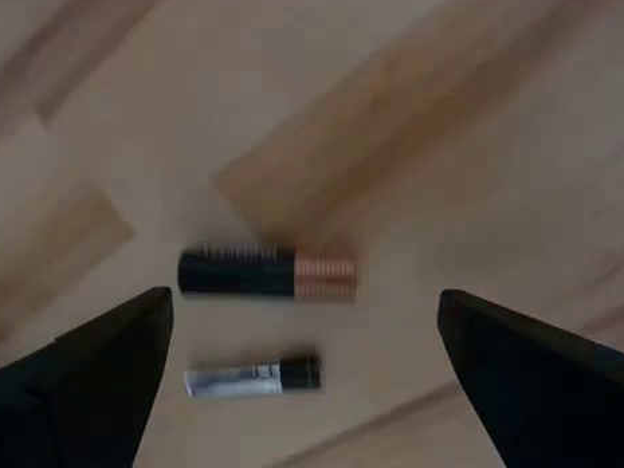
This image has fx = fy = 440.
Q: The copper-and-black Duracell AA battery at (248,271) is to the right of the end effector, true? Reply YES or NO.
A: NO
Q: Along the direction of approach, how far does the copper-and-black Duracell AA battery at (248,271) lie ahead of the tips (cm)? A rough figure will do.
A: Roughly 1 cm
